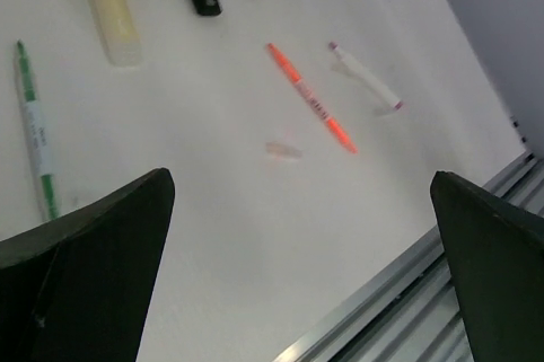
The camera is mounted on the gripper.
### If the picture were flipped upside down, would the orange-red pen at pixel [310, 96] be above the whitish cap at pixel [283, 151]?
No

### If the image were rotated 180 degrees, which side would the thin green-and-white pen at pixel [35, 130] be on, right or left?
Right

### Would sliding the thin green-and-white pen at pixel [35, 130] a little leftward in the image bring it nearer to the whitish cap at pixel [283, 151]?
No

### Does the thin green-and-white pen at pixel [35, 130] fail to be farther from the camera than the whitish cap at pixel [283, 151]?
Yes

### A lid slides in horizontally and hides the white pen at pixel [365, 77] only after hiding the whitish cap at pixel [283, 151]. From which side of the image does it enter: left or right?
Left

